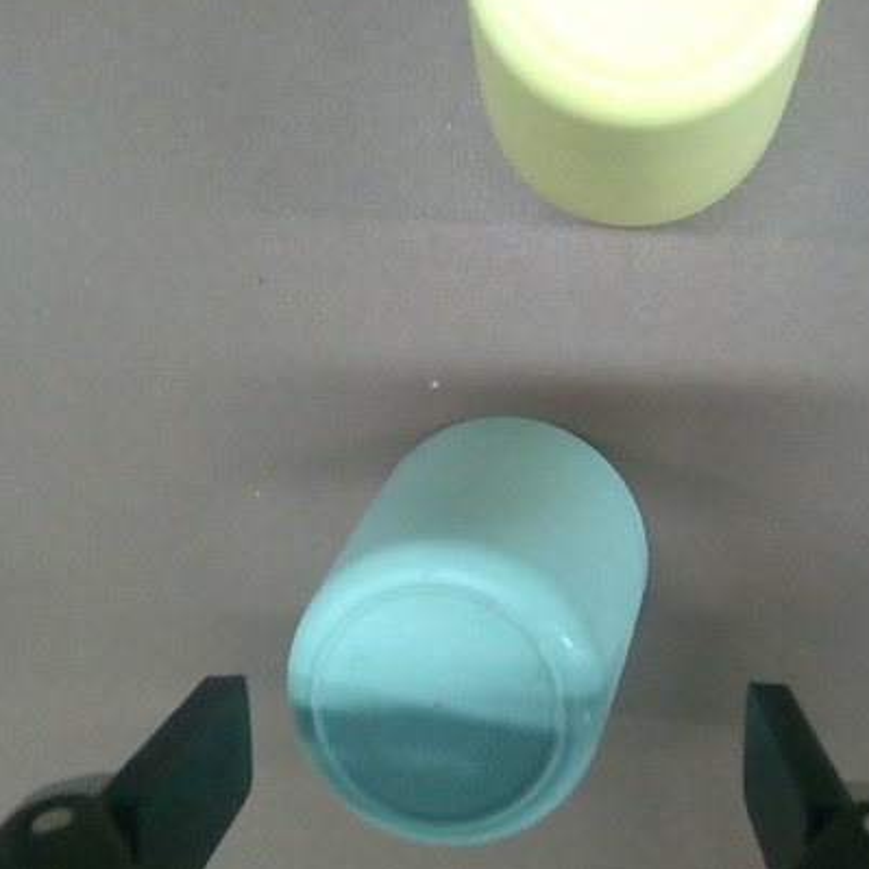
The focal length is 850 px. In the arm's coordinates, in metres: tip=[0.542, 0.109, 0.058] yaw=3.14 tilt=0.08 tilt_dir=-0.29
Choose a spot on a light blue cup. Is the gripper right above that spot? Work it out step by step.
Light blue cup: pixel (456, 661)
Spot straight below the gripper: (505, 704)
Gap right in the picture ≈ -0.005 m
Gap up in the picture ≈ 0.018 m
Picture right, in the arm's axes = (cos(yaw), sin(yaw)) = (cos(3.14), sin(3.14)) = (-1.000, 0.002)
Picture up, in the arm's axes = (-sin(yaw), cos(yaw)) = (-0.002, -1.000)
Move = gap right · picture right + gap up · picture up = -0.005 · (-1.000, 0.002) + 0.018 · (-0.002, -1.000) = (0.005, -0.018) m
New position = tip + move = (0.542, 0.109) + (0.005, -0.018) = (0.547, 0.091) m
Length of the move = √(0.005² + (-0.018)²) = 0.019 m
Lined up (within 0.02 m)? 0.019 < 0.02, so yes
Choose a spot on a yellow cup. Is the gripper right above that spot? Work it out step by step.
Yellow cup: pixel (645, 1)
Spot straight below the gripper: (505, 704)
Gap right in the picture ≈ 0.027 m
Gap up in the picture ≈ 0.122 m
Picture right, in the arm's axes = (cos(yaw), sin(yaw)) = (cos(3.14), sin(3.14)) = (-1.000, 0.002)
Picture up, in the arm's axes = (-sin(yaw), cos(yaw)) = (-0.002, -1.000)
Move = gap right · picture right + gap up · picture up = 0.027 · (-1.000, 0.002) + 0.122 · (-0.002, -1.000) = (-0.027, -0.122) m
New position = tip + move = (0.542, 0.109) + (-0.027, -0.122) = (0.515, -0.013) m
Length of the move = √((-0.027)² + (-0.122)²) = 0.125 m
Lined up (within 0.02 m)? 0.125 ≥ 0.02, so no
